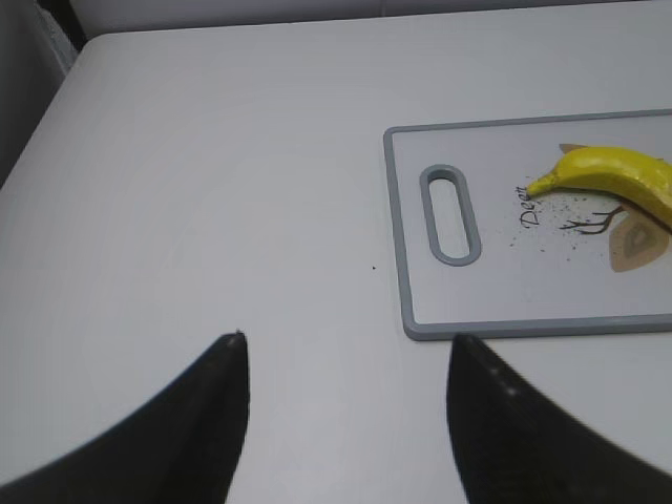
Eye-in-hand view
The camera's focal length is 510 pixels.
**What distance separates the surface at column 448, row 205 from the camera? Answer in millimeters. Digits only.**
444

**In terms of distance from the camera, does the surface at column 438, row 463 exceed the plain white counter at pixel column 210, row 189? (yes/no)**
no

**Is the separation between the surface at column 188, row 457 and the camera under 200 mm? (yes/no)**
yes

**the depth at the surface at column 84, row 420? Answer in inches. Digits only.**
14

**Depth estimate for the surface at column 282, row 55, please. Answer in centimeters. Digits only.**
61

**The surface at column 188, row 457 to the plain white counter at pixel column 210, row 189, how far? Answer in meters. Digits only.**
0.42

